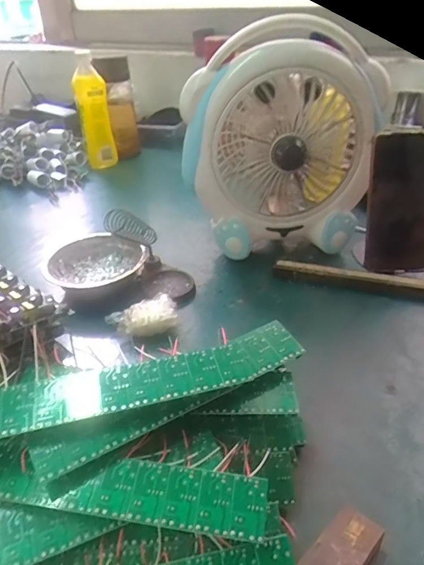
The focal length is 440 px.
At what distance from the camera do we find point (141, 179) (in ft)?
3.037

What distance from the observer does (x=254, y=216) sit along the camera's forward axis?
1.843 feet

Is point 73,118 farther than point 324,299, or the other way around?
point 73,118

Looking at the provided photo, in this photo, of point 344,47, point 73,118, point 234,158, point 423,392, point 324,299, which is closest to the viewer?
point 423,392

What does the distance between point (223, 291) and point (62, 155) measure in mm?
523

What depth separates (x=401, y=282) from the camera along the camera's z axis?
520 millimetres

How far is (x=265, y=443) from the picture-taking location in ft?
1.072

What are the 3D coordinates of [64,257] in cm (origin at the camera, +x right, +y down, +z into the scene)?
(-19.1, -3.2, 56.6)

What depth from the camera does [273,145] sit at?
50.7cm

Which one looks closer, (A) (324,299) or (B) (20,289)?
(B) (20,289)

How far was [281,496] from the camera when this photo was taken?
0.313 m

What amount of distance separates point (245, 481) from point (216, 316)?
23.9 centimetres

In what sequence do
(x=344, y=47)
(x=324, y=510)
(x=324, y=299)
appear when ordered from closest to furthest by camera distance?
(x=324, y=510), (x=344, y=47), (x=324, y=299)

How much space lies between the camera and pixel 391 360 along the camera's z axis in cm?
43.8

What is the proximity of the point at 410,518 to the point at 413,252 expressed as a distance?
688mm

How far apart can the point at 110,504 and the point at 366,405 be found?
24.0 cm

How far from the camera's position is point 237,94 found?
1.661 feet

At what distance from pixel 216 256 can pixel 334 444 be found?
1.006 feet

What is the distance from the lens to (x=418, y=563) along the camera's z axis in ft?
0.938

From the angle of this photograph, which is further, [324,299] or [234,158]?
[234,158]

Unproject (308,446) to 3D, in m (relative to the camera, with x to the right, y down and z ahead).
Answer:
(0.080, 0.135, 0.360)

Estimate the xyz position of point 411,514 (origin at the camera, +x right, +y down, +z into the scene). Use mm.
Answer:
(142, 165, 312)

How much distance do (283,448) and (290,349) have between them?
0.241 feet
